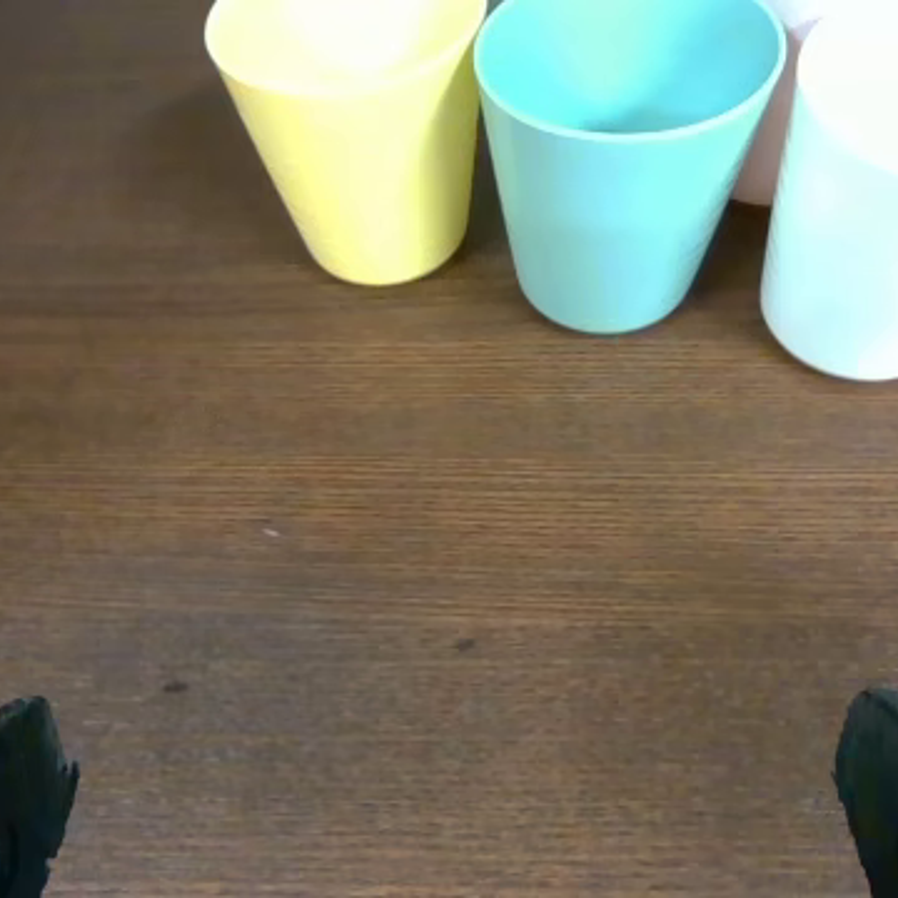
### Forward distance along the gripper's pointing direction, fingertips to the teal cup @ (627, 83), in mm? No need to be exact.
199mm.

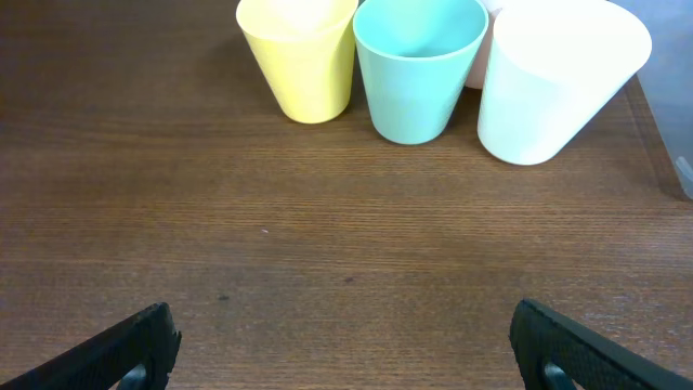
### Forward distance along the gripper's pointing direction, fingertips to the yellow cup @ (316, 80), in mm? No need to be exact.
175mm.

